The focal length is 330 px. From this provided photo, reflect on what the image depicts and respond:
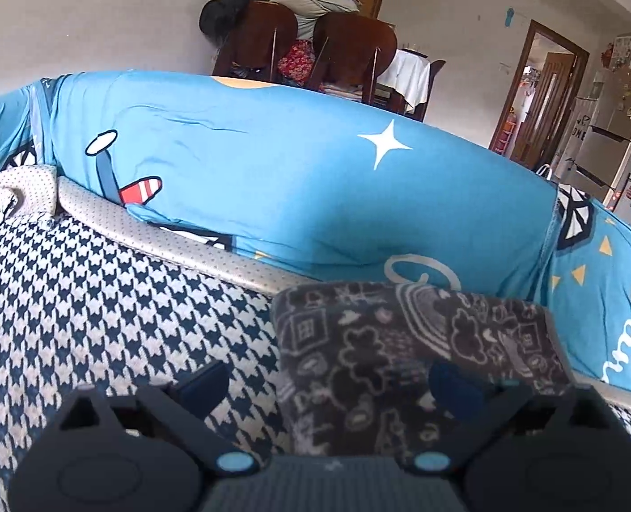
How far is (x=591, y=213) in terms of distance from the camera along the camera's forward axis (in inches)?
9.94

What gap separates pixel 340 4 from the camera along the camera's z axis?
42.29 inches

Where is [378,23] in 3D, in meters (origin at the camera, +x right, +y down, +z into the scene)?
(0.237, -0.953, 1.099)

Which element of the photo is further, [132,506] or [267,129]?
[267,129]

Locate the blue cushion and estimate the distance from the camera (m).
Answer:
(304,187), 0.306 m

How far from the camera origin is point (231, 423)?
194 mm

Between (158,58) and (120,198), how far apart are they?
1045 millimetres

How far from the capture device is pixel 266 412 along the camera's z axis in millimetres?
206

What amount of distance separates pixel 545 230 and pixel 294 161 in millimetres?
246

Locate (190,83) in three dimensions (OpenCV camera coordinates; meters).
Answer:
(-0.139, -0.193, 0.316)

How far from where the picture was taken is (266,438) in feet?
0.624

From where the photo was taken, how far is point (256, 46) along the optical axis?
1.214 metres

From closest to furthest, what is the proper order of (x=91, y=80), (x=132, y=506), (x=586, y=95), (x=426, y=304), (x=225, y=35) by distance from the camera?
1. (x=132, y=506)
2. (x=426, y=304)
3. (x=91, y=80)
4. (x=225, y=35)
5. (x=586, y=95)

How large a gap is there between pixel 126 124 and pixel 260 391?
33.8 centimetres

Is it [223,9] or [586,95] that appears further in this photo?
[586,95]

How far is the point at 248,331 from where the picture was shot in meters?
0.261

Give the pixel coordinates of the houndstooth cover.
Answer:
(102, 313)

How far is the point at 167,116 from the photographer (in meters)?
0.322

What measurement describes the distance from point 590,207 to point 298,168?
11.90 inches
